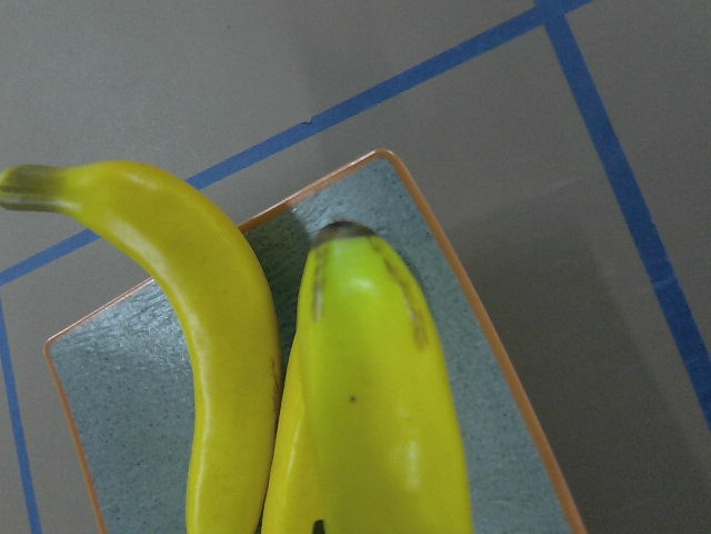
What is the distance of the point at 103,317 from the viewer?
256 mm

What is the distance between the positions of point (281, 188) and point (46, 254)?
0.190 metres

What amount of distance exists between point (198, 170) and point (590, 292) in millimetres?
231

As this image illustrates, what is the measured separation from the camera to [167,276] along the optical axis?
20.4 centimetres

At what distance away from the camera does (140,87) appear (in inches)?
13.34

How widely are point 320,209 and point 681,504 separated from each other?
197 mm

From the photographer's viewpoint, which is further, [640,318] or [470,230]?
[470,230]

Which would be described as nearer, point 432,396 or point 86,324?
point 432,396

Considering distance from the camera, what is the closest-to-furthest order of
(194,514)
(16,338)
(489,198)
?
(194,514) < (489,198) < (16,338)

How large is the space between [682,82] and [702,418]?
145mm

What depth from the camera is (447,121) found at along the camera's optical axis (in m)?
0.263

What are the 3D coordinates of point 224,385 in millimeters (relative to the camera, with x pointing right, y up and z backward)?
(-53, -47, -210)

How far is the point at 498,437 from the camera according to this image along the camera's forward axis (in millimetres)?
189

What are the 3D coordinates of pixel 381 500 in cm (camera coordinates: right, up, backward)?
(0.7, -5.9, -13.3)

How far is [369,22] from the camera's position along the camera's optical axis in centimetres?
28.2

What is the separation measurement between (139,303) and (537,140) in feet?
0.681

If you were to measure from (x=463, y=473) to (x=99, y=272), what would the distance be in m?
0.288

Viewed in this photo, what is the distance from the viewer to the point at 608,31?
238 millimetres

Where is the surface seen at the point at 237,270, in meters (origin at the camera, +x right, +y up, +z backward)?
(-0.047, -0.001, -0.207)

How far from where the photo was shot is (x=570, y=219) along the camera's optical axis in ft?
0.784

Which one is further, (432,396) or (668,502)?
(668,502)

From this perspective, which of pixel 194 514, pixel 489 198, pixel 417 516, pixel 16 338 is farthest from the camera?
pixel 16 338

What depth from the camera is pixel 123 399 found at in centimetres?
25.9
